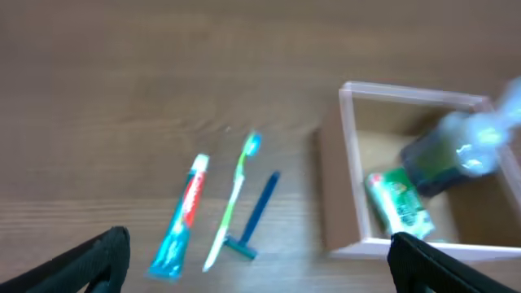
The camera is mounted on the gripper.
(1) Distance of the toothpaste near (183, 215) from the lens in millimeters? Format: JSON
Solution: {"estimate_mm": 312}
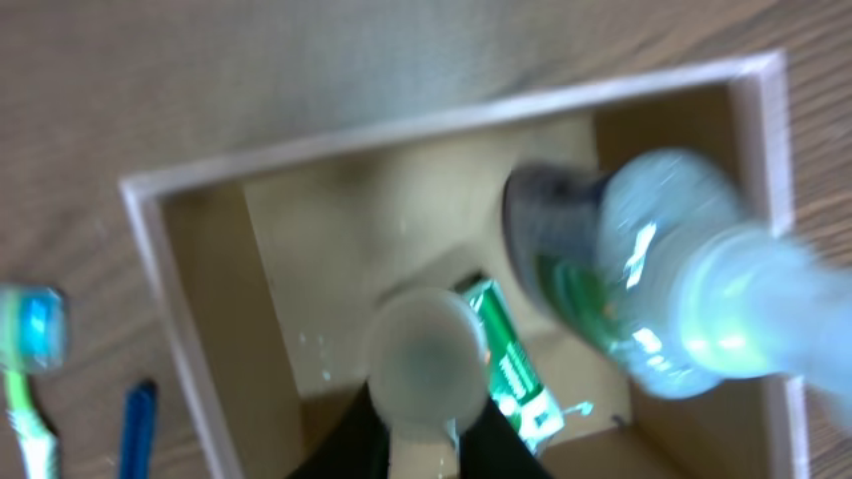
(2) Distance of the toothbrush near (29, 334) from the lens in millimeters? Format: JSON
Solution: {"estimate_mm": 197}
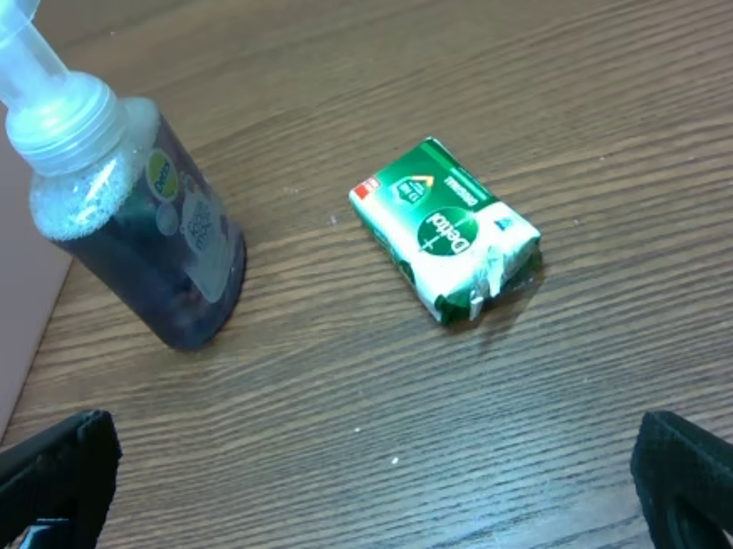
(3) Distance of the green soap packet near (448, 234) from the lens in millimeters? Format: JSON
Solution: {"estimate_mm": 242}
